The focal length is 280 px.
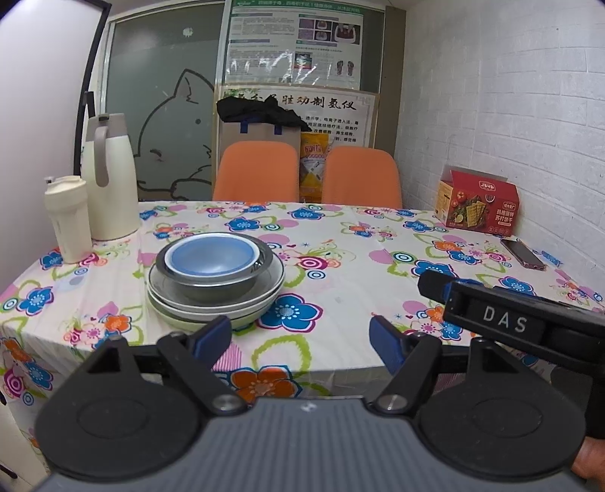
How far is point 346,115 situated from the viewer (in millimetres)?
1472

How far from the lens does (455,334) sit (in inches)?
11.88

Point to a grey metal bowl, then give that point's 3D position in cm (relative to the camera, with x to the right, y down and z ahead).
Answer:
[215, 278], at (-9.7, 2.6, 26.9)

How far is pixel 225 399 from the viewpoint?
0.200 feet

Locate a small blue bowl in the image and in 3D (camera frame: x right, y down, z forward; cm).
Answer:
(212, 255), at (-12.8, 0.4, 34.4)

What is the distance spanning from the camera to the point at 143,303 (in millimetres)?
306

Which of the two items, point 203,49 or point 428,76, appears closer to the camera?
point 428,76

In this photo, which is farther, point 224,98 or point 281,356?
point 224,98

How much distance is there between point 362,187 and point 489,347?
1157 millimetres

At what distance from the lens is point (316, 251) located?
488 millimetres

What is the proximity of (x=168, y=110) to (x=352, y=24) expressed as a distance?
120.2cm

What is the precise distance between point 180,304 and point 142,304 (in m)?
0.10

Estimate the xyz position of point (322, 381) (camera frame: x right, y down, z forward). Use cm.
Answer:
(1.0, 12.5, 25.3)

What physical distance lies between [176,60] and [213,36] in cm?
26.6

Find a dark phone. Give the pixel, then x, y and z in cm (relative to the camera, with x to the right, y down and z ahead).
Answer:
(523,253), at (50.6, 0.3, 53.8)

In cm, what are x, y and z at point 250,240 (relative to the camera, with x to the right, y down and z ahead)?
(-8.0, -1.5, 35.5)

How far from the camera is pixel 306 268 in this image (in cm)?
43.0

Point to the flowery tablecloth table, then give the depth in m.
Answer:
(340, 273), 0.425 m

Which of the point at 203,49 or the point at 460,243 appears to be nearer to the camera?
the point at 460,243

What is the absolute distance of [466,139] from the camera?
2.892 feet

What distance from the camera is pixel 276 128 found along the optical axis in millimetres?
1314
